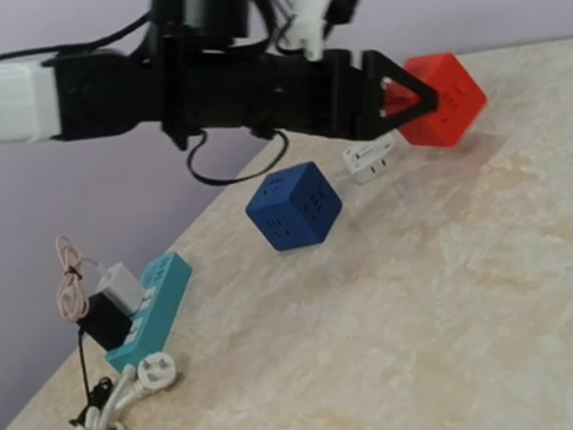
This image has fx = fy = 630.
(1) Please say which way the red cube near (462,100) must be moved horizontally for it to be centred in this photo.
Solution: left
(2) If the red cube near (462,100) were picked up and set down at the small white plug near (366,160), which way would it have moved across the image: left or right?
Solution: left
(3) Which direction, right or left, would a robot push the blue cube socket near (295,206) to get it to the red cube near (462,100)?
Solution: right
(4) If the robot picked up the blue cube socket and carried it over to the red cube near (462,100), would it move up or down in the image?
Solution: up
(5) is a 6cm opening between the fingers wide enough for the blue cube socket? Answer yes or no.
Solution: no
